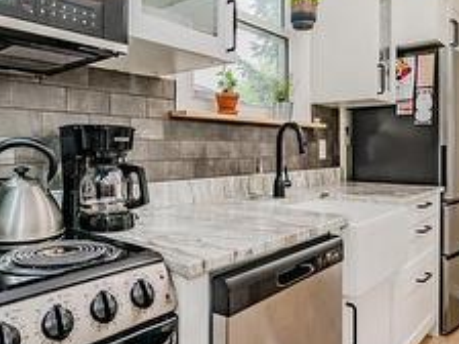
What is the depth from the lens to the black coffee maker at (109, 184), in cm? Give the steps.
Edge pixels: (103, 124), (103, 232)
Real span across the line of sight ≈ 31.9 cm
Apparent span = 232 − 124 = 108 px
Focal length ≈ 420 px
Distance = focal length × real span / apparent span = 420 × 31.9 / 108 = 124.1 cm
